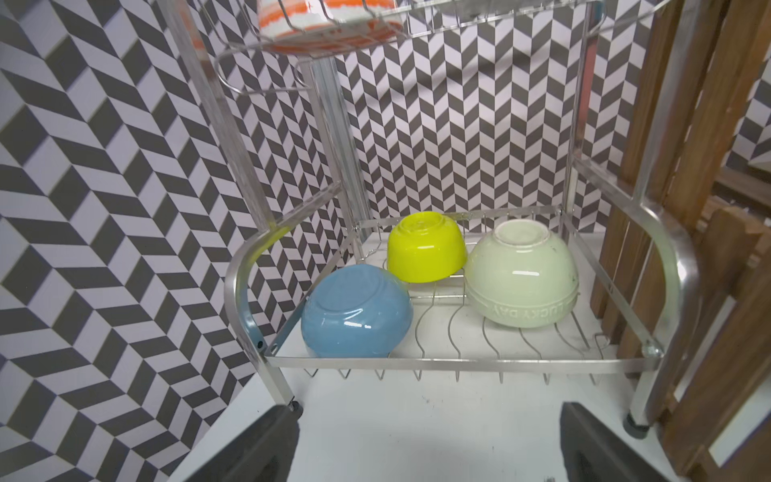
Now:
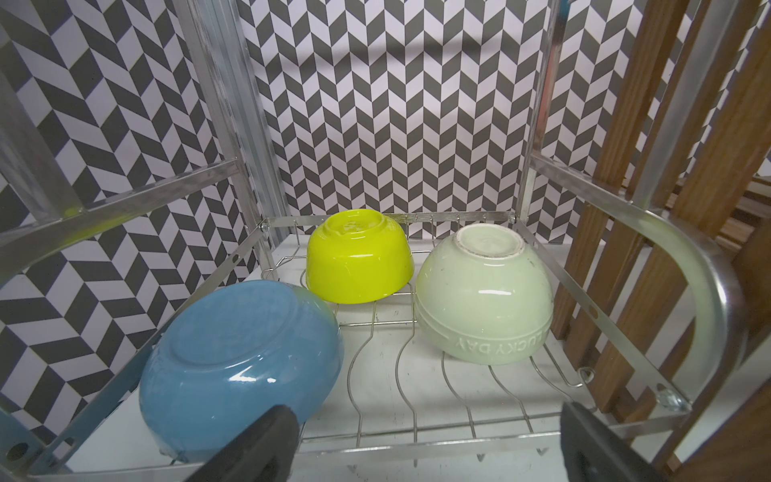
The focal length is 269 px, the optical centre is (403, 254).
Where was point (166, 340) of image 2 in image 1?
[313, 297]
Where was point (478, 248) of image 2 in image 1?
[511, 238]
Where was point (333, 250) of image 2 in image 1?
[405, 243]
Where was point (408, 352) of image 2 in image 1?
[459, 320]
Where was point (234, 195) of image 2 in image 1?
[336, 205]
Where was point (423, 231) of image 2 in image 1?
[482, 226]
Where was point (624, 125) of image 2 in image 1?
[638, 133]
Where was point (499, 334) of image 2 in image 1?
[526, 303]
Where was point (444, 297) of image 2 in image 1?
[485, 276]
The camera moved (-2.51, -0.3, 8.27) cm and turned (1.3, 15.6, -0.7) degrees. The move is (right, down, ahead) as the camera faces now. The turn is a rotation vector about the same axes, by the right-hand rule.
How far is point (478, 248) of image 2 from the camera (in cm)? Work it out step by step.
Match in image 1: (511, 238)
Lens distortion: small
Corrected for the turn = (511, 238) rotated by (-1.3, -15.6, 0.7) degrees = (433, 246)
Shift in x = 433 - 478 = -45 px
Pixels from centre = 433 - 403 = 30 px
Depth = (focal length × move right - pixels from centre × move ahead) / shift = (269 × (-2.51) - 30 × 8.27) / (-45) = (-675.19 - 248.1) / (-45) = -923.29 / (-45) = 20.5 cm
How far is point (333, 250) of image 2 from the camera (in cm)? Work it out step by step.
Match in image 1: (405, 243)
Lens distortion: small
Corrected for the turn = (405, 243) rotated by (-1.3, -15.6, 0.7) degrees = (330, 248)
Shift in x = 330 - 333 = -3 px, too small to triangulate
Depth by eye ≈ 26.6 cm
